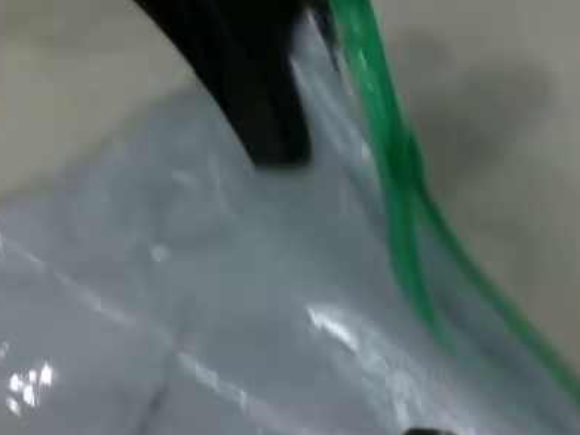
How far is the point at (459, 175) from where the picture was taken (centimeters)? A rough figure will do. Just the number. 30
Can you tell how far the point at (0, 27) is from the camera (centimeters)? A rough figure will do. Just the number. 37
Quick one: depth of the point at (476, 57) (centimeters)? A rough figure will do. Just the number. 32
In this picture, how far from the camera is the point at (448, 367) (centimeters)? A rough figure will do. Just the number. 27
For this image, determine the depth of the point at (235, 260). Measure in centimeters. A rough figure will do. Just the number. 31
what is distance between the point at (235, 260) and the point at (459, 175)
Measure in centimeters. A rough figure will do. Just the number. 8
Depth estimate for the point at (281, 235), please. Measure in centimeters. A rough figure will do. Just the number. 31
